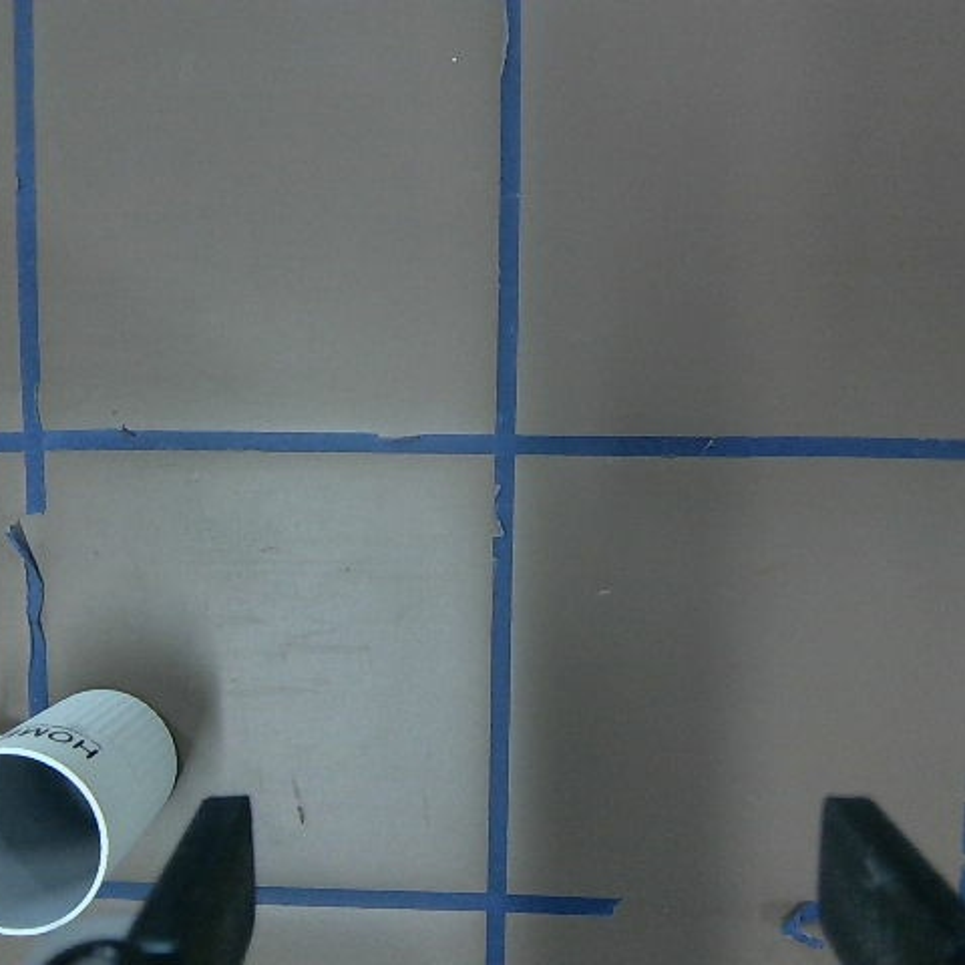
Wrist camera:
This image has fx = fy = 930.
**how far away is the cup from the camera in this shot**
About 44.6 cm.

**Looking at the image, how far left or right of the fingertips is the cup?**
Left 22.4 cm.

